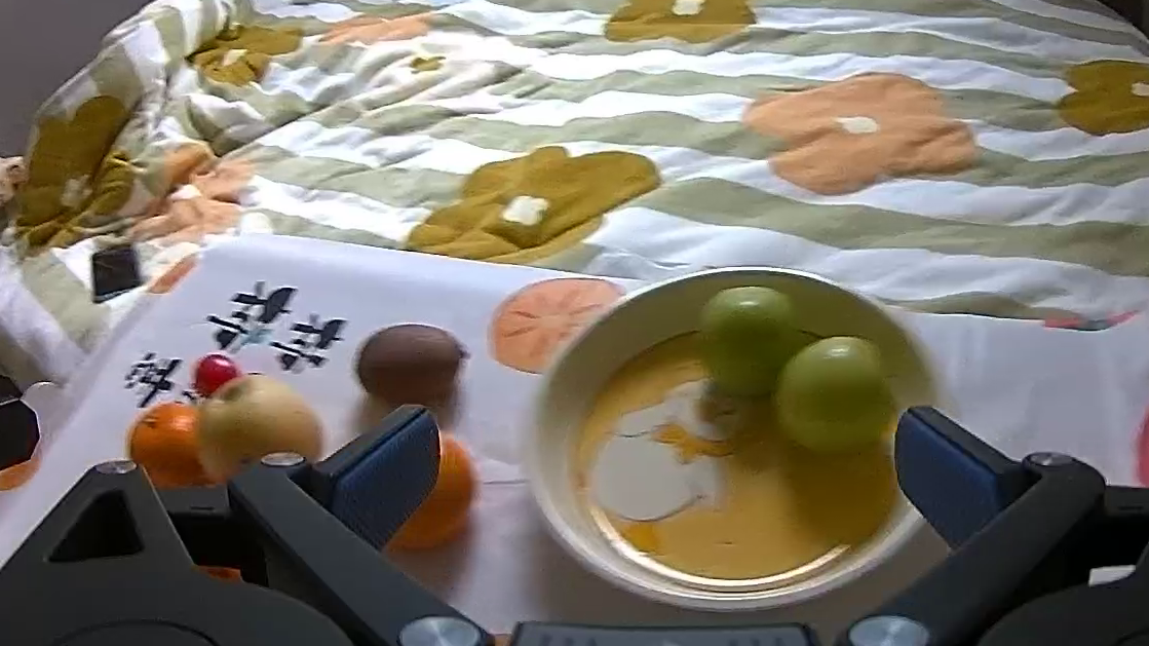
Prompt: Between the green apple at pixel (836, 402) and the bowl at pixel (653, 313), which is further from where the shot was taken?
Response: That's the bowl.

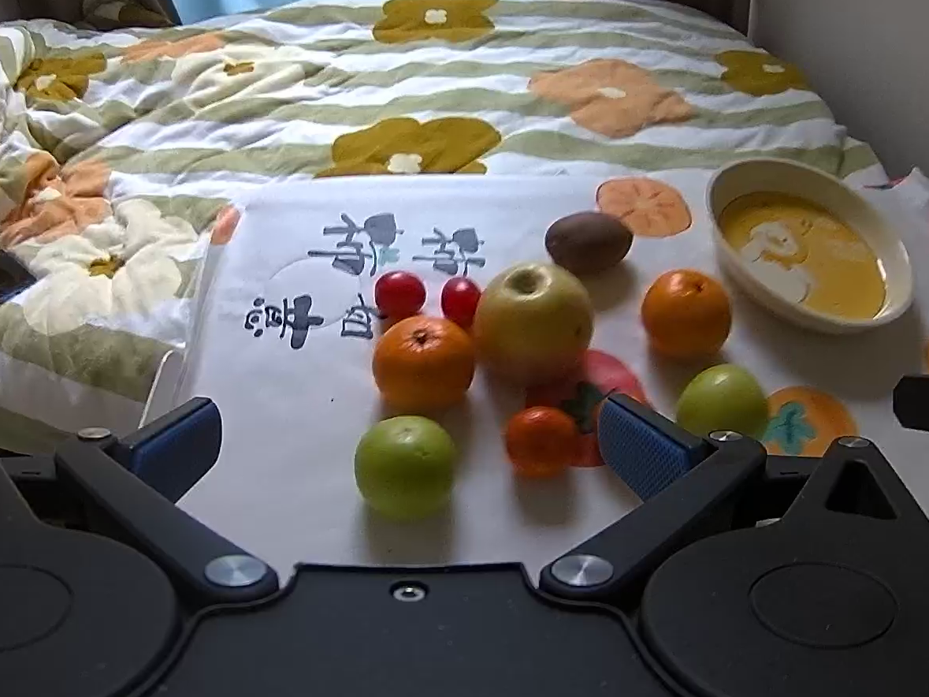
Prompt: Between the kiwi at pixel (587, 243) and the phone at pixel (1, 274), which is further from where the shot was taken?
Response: That's the phone.

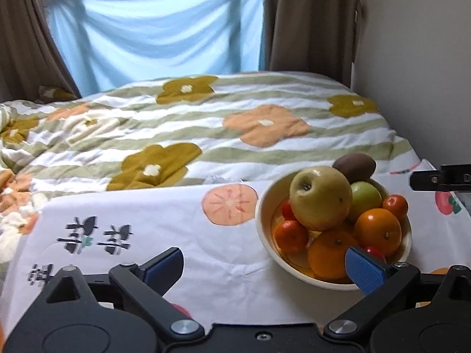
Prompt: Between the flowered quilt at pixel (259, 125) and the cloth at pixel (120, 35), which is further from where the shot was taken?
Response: That's the cloth.

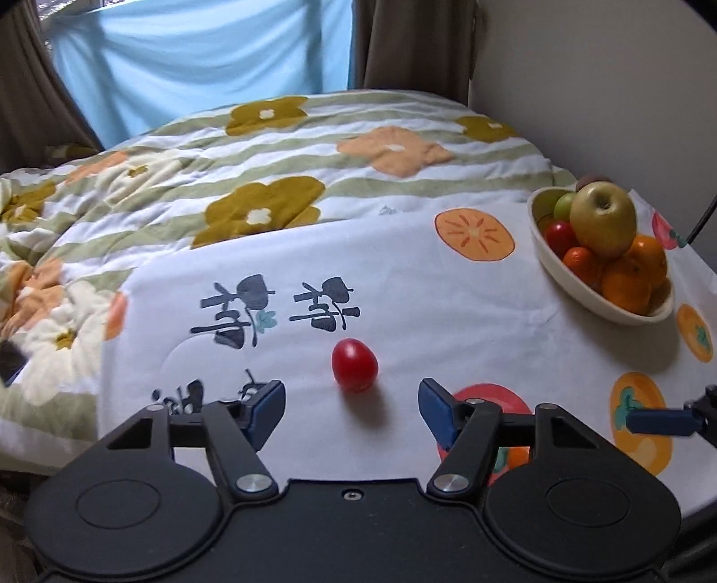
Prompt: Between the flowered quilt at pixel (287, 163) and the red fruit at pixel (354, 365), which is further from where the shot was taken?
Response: That's the flowered quilt.

